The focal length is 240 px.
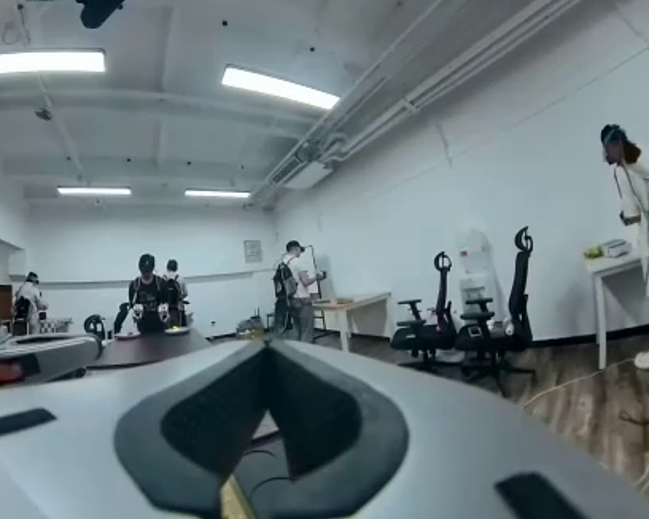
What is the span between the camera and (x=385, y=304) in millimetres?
3473

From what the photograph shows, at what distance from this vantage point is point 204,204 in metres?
4.709

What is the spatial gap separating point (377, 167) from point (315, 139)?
1.007 meters

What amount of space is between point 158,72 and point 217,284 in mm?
4104

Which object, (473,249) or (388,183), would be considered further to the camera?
(388,183)

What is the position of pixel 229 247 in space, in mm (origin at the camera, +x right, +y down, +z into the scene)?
(-2069, -233, 5000)

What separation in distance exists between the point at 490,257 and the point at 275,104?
3153 millimetres

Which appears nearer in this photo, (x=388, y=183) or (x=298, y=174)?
(x=388, y=183)

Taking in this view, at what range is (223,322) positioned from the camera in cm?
486.1

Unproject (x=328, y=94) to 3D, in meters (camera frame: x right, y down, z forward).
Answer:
(0.099, -1.526, 1.957)

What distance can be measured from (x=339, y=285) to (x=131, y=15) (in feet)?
14.823

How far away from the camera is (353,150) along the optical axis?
3.067m

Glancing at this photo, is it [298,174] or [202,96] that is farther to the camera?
[298,174]

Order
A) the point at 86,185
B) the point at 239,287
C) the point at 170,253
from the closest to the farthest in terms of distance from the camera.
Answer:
1. the point at 86,185
2. the point at 170,253
3. the point at 239,287

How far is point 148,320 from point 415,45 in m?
4.154

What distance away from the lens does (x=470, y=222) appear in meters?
2.455

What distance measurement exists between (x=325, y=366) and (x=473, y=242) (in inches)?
106.79

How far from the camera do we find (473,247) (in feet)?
7.645

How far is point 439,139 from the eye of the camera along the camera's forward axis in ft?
8.299

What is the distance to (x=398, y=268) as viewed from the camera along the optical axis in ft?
10.645

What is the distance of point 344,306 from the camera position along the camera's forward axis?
113.72 inches

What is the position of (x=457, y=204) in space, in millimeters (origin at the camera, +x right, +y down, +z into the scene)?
(1477, -557, 2537)

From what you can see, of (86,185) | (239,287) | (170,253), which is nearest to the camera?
(86,185)
